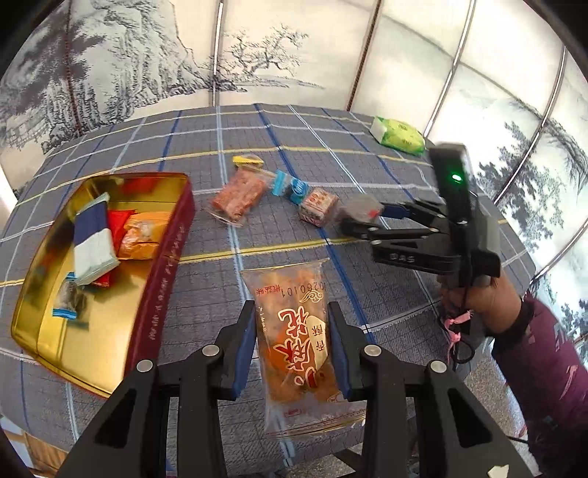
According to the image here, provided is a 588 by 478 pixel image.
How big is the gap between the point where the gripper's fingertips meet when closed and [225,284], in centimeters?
10.1

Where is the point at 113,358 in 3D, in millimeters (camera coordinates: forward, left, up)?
(139, 163, -98)

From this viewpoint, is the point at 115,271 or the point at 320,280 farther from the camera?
the point at 115,271

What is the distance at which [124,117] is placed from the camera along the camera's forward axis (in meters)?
0.483

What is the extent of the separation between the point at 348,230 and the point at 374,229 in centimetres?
3.1

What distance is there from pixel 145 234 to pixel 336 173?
0.978 ft

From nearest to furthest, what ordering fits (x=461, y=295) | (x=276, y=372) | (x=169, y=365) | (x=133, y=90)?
(x=169, y=365) → (x=276, y=372) → (x=461, y=295) → (x=133, y=90)

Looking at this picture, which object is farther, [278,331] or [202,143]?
[202,143]

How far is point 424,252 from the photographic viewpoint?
6.66 inches

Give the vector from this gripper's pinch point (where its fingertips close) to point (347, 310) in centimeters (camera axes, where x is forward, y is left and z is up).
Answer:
(8.2, -5.5, -2.5)

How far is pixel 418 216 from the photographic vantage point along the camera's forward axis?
9.57 inches

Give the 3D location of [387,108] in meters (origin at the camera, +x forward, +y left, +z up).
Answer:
(0.749, -0.395, 0.590)

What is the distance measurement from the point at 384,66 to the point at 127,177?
895 millimetres

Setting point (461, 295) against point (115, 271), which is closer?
point (461, 295)

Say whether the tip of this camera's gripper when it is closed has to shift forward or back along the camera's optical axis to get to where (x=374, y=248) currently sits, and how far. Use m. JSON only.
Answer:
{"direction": "forward", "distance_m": 0.067}

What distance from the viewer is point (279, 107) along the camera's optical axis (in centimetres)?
54.2

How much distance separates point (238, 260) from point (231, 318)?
6.3 cm

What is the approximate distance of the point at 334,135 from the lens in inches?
18.46

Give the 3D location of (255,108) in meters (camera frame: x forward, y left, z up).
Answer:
(0.517, 0.098, 0.382)

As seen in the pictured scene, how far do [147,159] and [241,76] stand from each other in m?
0.464

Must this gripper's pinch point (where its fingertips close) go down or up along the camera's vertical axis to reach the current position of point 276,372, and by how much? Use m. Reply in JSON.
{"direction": "down", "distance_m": 0.024}

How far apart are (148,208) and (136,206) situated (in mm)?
21

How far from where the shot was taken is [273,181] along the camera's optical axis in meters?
0.282

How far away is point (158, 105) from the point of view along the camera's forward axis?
516mm

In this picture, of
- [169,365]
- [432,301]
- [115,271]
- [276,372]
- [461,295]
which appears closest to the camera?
[169,365]

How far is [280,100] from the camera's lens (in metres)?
0.651

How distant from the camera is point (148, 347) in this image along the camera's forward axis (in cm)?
13.7
